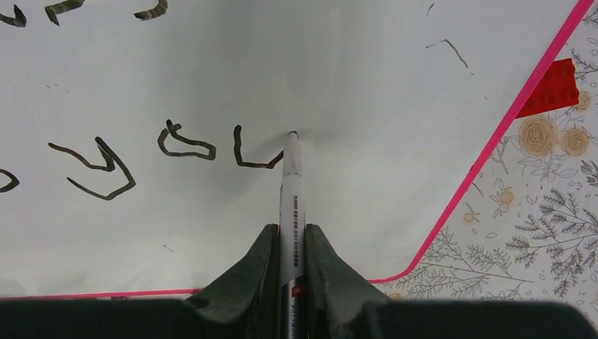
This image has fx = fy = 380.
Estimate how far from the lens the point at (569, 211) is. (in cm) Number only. 36.1
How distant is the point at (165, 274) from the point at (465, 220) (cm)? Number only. 26.5
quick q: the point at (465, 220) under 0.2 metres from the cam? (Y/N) N
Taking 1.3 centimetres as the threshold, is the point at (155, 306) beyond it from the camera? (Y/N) Y
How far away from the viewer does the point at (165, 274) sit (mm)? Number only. 263
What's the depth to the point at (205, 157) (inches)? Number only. 7.3
